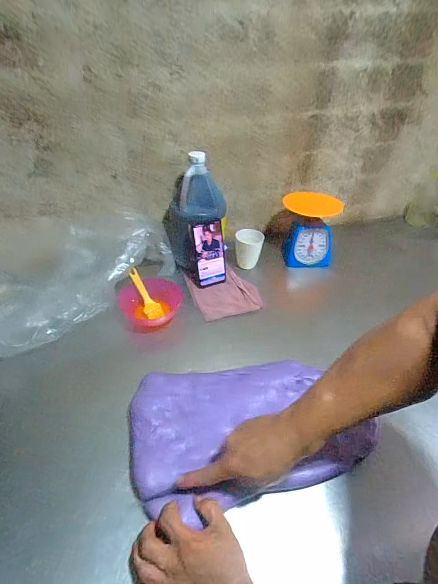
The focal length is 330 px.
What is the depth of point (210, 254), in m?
0.827
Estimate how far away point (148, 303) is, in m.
0.773
